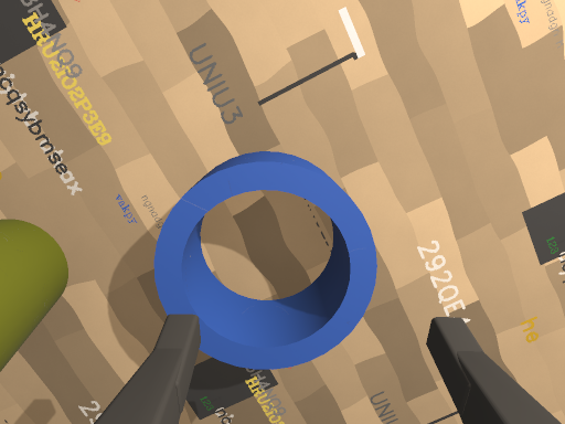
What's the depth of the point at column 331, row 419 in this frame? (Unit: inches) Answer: around 9.9 inches
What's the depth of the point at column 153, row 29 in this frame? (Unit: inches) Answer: around 7.5 inches
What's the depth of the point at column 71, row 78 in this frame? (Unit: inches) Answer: around 7.7 inches
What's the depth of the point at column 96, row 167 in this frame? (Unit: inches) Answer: around 8.1 inches
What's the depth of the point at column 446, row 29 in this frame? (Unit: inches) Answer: around 7.7 inches
